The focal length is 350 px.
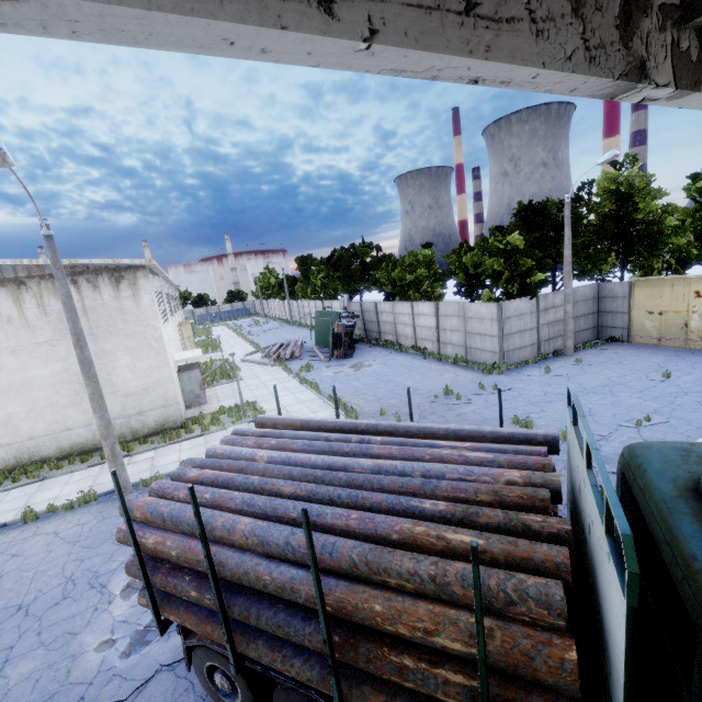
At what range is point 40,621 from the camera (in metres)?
7.46

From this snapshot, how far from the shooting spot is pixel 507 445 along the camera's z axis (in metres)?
4.87

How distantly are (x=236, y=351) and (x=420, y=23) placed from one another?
38209 mm

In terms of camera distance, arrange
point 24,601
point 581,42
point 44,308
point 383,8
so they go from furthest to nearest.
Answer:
point 44,308 > point 24,601 > point 581,42 > point 383,8

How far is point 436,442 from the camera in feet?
17.3

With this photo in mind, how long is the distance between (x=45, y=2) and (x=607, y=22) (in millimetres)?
4026

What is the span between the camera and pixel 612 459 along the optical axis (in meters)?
10.2

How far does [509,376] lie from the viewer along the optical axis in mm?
18484

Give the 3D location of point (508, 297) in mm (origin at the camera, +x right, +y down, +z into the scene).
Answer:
(9368, -3166, 20891)

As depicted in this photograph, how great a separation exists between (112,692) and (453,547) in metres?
6.67

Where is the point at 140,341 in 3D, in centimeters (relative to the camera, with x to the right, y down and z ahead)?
(-972, -43, 1623)

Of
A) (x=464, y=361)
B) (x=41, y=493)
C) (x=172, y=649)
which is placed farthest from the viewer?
(x=464, y=361)

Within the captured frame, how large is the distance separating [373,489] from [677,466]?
3.39 m

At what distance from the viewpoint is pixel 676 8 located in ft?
11.0

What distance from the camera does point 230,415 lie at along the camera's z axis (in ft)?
58.7

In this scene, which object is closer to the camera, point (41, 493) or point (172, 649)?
point (172, 649)

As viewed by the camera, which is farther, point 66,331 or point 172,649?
point 66,331

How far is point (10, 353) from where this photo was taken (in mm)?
14383

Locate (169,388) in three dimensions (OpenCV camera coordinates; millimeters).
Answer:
(-8792, 1833, 17000)

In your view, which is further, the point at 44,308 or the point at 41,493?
the point at 44,308

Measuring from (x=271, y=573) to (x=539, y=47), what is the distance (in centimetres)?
536

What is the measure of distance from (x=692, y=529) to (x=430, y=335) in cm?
2271

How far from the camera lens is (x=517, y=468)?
4.38 meters
